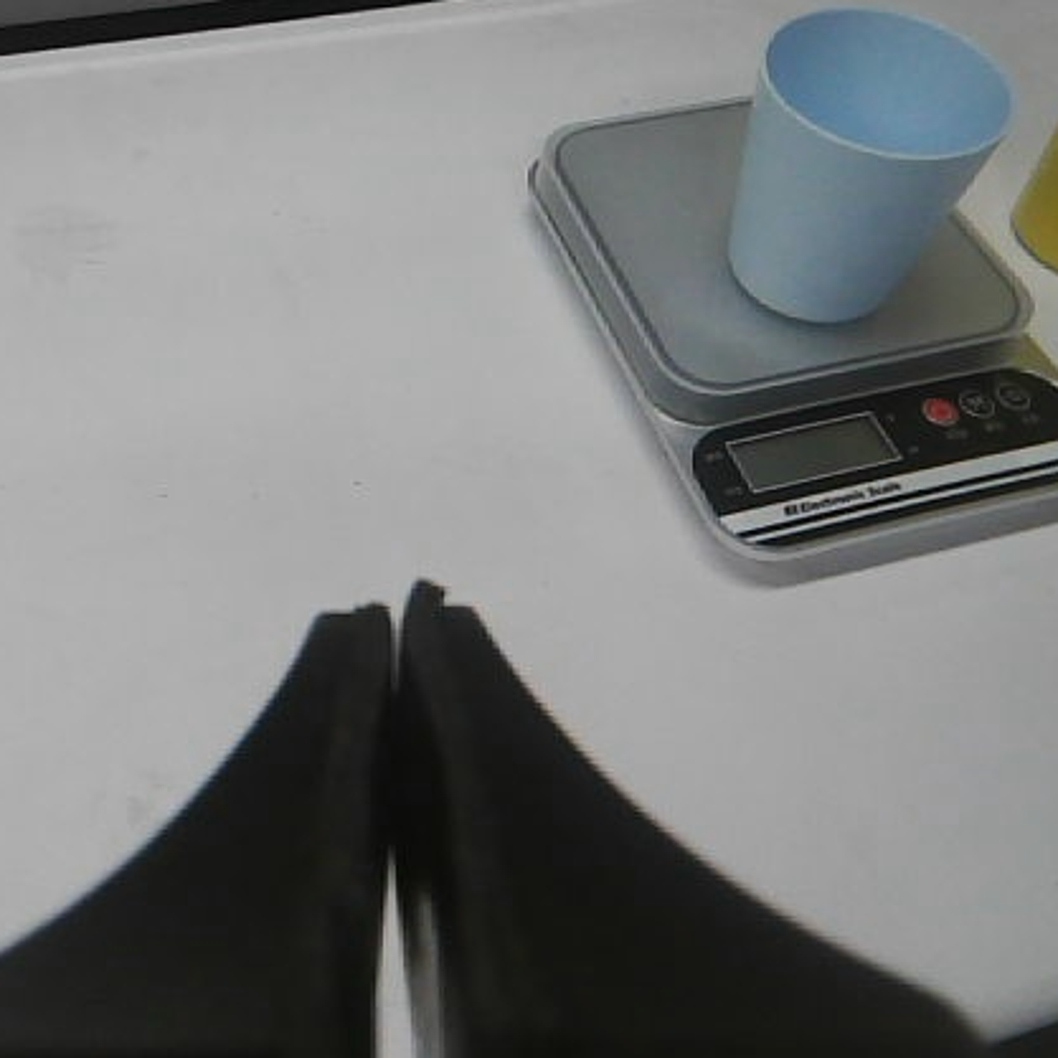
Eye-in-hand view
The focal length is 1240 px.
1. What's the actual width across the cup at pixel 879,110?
6.5 cm
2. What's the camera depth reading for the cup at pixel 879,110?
42.0 cm
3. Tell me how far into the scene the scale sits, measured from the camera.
42.4 cm
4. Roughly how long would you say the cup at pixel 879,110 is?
10.0 cm
